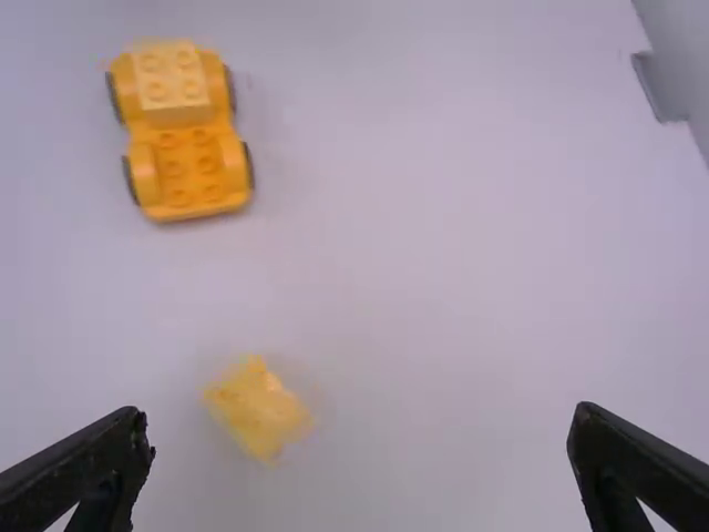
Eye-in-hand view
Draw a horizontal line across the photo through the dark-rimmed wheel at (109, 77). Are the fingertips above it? No.
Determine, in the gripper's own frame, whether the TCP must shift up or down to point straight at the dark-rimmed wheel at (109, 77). Move up.
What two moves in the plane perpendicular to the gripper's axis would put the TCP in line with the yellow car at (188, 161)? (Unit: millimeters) It's 87 mm to the left and 26 mm up in the gripper's frame.
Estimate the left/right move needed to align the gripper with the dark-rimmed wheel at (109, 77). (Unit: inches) Roughly 4.9 in to the left.
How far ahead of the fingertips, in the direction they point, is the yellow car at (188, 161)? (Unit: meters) 0.155 m.
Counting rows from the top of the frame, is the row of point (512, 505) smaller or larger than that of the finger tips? The row number is larger for point (512, 505).
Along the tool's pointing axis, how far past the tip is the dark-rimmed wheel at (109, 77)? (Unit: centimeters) 16.4 cm forward.
